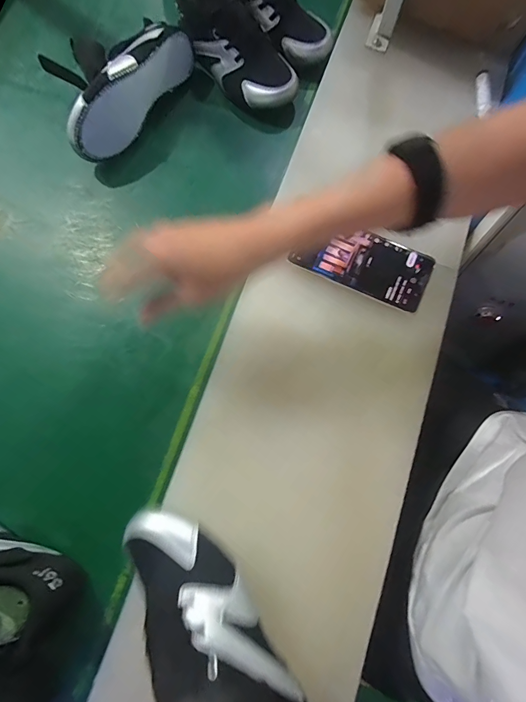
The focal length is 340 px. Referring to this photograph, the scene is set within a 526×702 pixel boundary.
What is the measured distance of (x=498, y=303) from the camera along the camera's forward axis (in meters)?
0.478

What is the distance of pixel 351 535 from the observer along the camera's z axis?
382mm

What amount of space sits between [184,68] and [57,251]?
322mm

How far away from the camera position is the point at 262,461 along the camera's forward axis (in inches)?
15.87

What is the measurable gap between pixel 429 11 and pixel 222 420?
2.015ft

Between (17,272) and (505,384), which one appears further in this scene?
(505,384)

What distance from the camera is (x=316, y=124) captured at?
0.453 meters

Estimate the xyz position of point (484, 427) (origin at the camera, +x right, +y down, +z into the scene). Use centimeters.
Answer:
(27.7, 9.5, 42.7)

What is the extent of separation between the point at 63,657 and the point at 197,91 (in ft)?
2.421

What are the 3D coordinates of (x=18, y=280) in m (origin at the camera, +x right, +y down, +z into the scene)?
(-0.331, -0.096, 0.465)

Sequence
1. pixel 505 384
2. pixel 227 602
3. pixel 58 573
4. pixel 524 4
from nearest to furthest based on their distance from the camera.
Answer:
pixel 227 602
pixel 58 573
pixel 524 4
pixel 505 384

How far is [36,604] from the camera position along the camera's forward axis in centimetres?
32.6

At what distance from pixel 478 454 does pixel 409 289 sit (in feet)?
0.720

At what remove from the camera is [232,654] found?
10.49 inches

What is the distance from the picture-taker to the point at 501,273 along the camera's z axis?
0.448 meters

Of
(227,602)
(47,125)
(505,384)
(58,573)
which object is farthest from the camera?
(505,384)

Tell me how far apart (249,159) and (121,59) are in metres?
0.194

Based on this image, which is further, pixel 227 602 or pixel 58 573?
pixel 58 573

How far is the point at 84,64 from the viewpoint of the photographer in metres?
0.480

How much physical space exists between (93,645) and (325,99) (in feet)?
2.369

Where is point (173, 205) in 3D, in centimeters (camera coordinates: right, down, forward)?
(-12.6, -20.4, 48.5)

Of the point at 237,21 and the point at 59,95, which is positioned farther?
the point at 59,95

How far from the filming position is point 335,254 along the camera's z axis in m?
0.405
